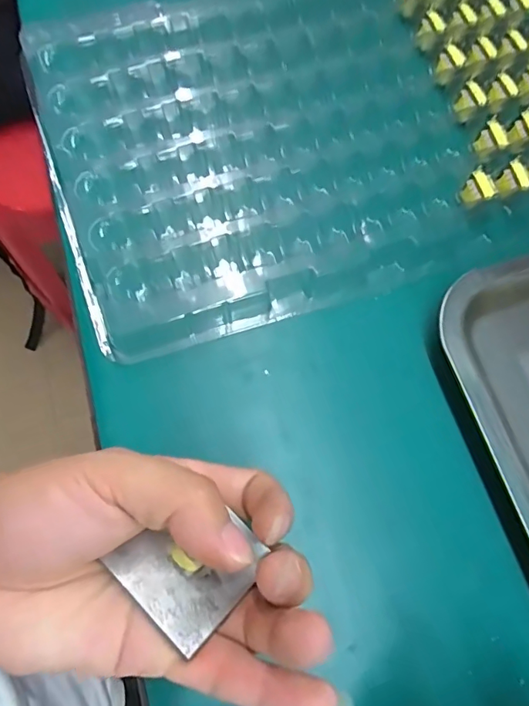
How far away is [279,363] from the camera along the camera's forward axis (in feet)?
0.858

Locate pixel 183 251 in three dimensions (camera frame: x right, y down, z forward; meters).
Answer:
(-0.046, -0.057, 0.271)

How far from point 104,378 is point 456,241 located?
22.2 centimetres

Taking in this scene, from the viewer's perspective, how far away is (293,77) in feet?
0.993

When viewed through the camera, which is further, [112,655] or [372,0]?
[372,0]

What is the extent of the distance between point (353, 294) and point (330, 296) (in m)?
0.014

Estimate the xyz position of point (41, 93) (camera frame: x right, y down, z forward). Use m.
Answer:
(-0.128, -0.147, 0.280)

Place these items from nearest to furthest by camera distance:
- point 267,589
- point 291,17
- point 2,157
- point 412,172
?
point 267,589 → point 412,172 → point 291,17 → point 2,157

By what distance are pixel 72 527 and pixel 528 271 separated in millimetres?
261

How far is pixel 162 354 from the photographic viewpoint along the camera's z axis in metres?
0.258

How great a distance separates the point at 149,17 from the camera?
0.978 ft

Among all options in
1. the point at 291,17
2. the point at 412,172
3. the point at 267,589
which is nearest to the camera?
the point at 267,589

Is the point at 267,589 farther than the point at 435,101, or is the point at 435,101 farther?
the point at 435,101

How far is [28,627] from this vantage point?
15.1 cm

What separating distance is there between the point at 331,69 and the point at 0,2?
0.510 metres

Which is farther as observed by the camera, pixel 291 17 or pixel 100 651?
pixel 291 17

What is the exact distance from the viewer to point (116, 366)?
25.4cm

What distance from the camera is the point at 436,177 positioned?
11.29 inches

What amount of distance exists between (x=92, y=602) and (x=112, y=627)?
0.037ft

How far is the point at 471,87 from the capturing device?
29.8 centimetres

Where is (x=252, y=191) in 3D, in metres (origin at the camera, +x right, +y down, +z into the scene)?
(-0.007, -0.093, 0.281)

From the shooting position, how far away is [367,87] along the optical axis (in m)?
0.300

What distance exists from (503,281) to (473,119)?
10.9 cm
